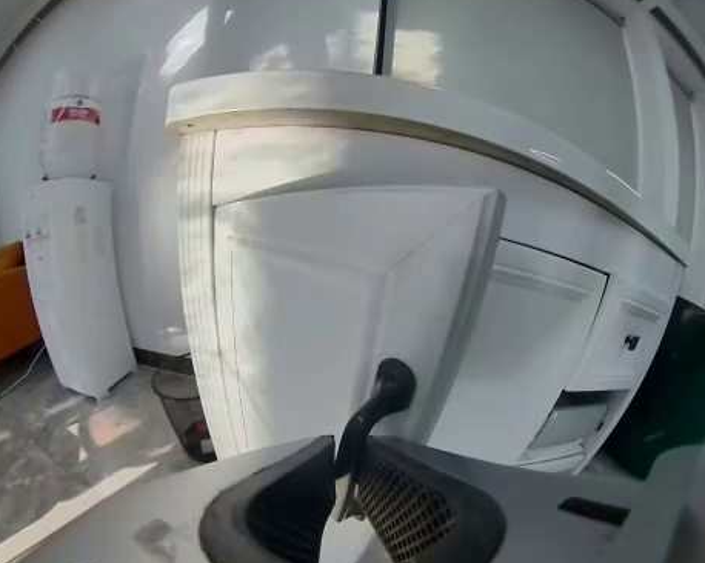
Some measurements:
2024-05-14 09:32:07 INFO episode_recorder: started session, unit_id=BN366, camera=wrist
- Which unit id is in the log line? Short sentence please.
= The unit id is BN366.
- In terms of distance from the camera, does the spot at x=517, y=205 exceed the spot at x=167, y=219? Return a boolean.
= False
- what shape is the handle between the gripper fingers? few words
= curved, arched bar
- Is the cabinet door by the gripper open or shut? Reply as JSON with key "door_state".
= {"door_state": "open"}
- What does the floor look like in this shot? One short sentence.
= It's a grey, marbled-looking floor with patches of sunlight on it.
